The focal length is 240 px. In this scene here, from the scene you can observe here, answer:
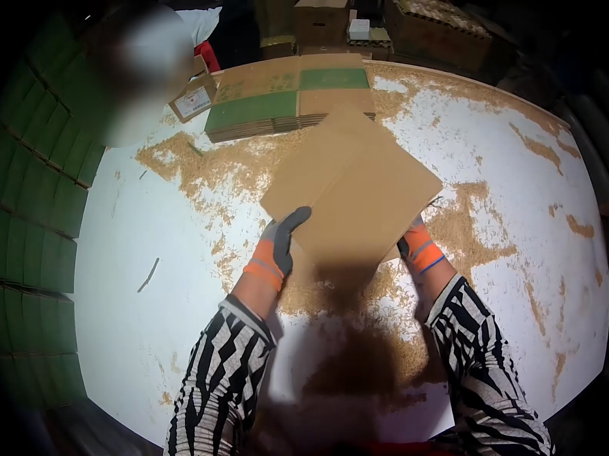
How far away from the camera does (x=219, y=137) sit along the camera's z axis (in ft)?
1.885

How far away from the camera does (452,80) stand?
592mm

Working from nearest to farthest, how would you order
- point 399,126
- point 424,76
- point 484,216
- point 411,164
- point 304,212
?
1. point 411,164
2. point 304,212
3. point 484,216
4. point 399,126
5. point 424,76

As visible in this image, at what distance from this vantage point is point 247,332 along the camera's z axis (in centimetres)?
29.6

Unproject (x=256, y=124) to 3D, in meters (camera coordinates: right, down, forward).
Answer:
(-0.124, -0.259, 0.543)

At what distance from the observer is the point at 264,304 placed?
0.334m

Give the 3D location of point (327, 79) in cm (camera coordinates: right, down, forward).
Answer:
(5.1, -40.7, 54.6)

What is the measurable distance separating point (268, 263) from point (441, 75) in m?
0.837

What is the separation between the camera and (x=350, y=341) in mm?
418

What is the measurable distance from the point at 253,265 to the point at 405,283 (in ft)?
0.989

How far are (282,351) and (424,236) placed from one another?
35.1 cm

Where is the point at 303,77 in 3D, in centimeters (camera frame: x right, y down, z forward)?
(-1.4, -42.1, 55.8)

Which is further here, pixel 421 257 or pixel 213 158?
pixel 213 158

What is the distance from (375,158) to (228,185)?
0.357m

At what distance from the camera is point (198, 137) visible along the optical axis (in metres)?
0.620

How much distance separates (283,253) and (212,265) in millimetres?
215

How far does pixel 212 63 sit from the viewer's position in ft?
2.640

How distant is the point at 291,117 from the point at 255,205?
0.749 feet

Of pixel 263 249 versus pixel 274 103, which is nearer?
pixel 263 249

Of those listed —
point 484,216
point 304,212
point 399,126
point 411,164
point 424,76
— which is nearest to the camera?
point 411,164

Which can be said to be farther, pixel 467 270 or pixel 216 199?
pixel 216 199

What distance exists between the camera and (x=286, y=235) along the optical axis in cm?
36.9

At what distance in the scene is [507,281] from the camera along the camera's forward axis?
40.5 cm
